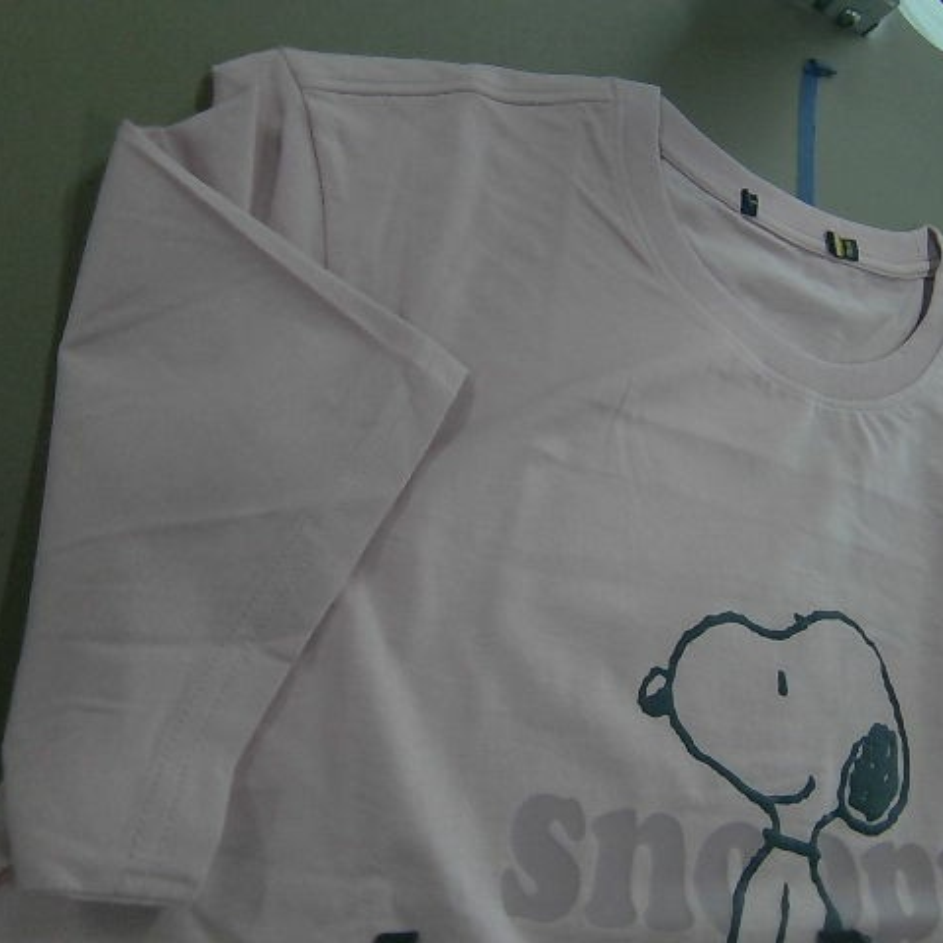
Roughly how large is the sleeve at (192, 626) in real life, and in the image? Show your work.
Actual size ≈ 21.1 cm
Edges: (120, 900), (310, 180)
Size in the image = √((310 − 120)² + (900 − 180)²) = 745 px
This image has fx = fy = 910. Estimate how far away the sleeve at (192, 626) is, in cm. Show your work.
Distance = focal length × actual size / size in the image = 910 × 21.1 / 745 = 25.8 cm
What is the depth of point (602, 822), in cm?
28.5
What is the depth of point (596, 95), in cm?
35.8
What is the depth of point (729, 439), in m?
0.35
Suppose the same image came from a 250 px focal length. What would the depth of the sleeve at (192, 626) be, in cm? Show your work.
Distance = focal length × actual size / size in the image = 250 × 21.1 / 745 = 7.1 cm
